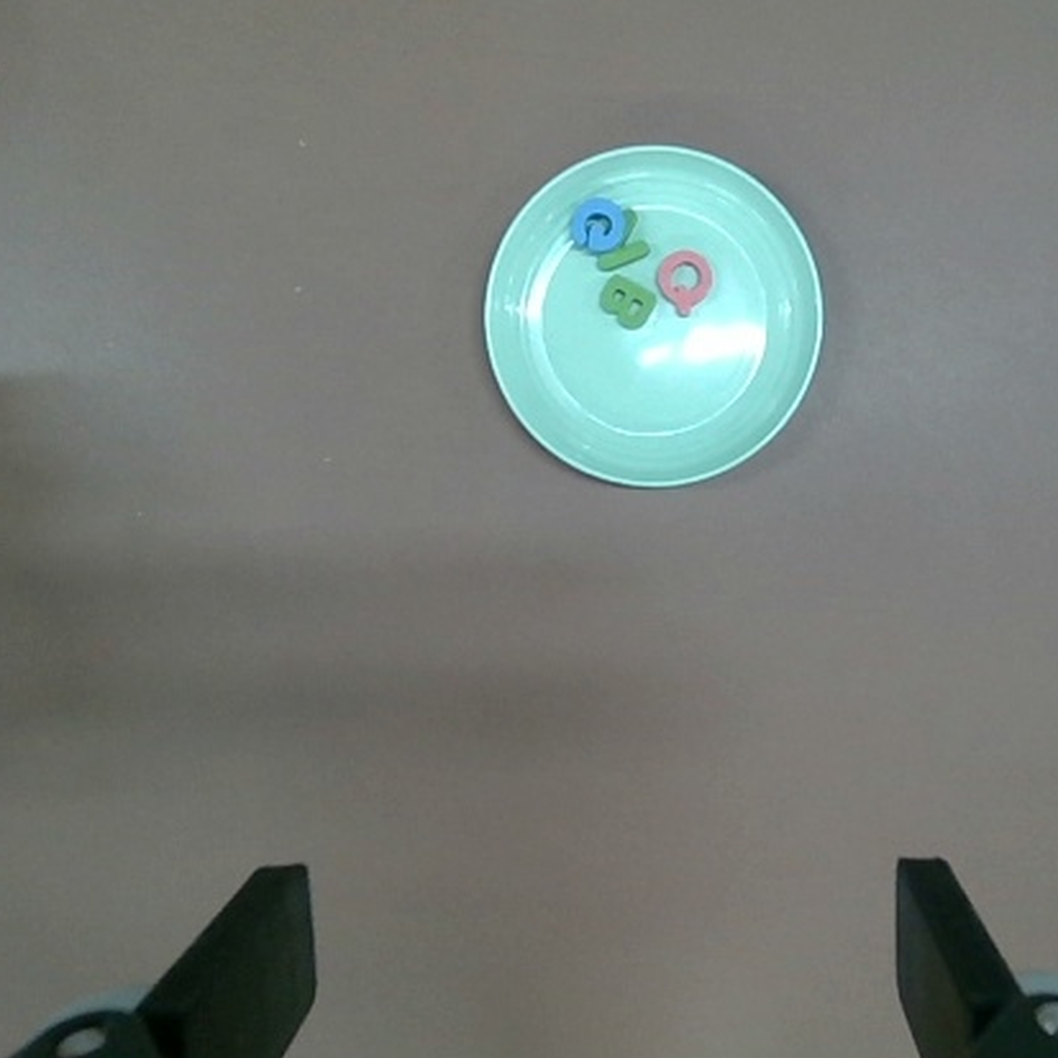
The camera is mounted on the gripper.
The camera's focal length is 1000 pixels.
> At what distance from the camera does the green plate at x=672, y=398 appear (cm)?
60.4 cm.
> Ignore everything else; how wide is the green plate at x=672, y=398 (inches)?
7.8 in.
